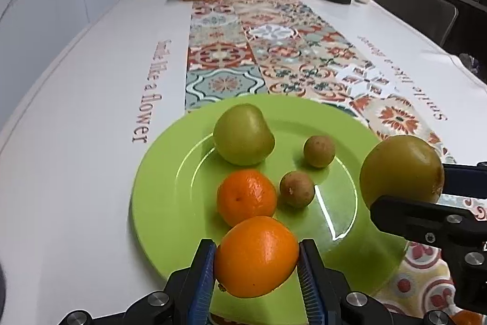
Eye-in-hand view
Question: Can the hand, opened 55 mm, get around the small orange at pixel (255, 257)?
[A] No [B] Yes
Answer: [B] Yes

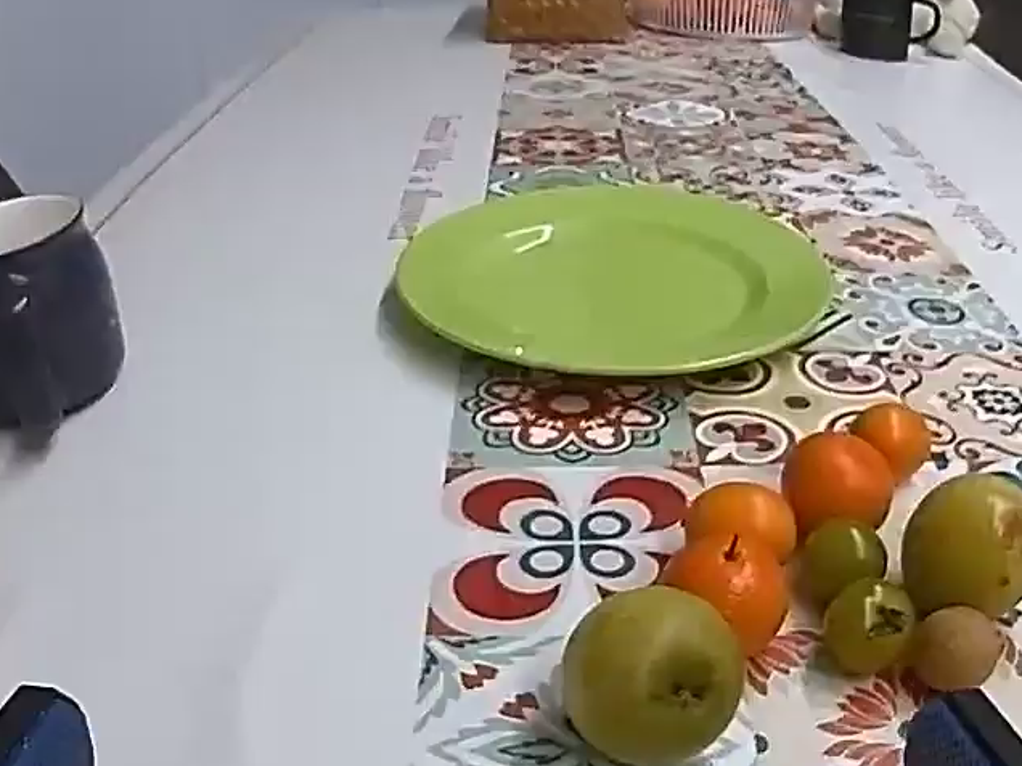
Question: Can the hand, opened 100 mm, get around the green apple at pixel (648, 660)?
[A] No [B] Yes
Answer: [B] Yes

